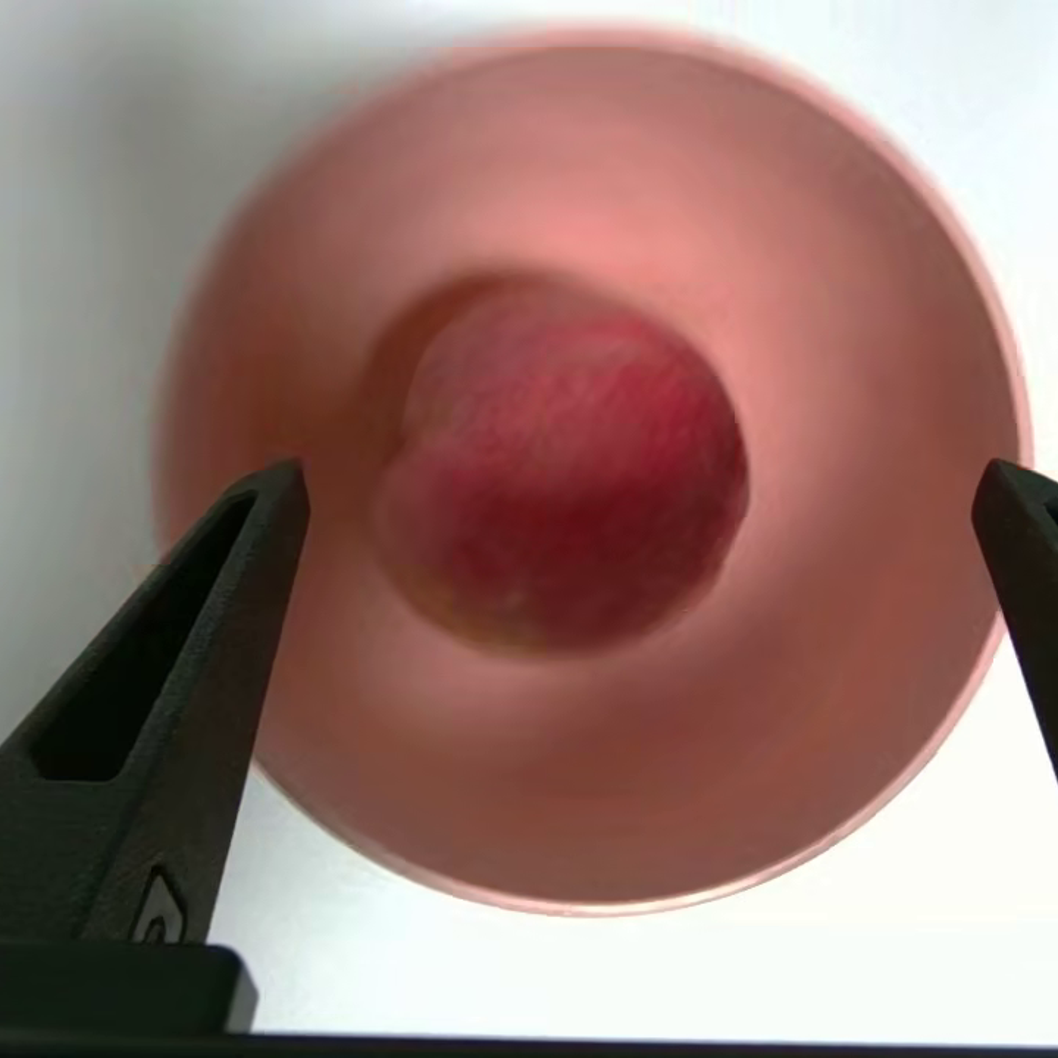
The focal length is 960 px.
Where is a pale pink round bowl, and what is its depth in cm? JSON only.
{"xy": [609, 783], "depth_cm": 19.3}
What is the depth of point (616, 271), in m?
0.205
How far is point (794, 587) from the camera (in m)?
0.207
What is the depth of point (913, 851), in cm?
25.4
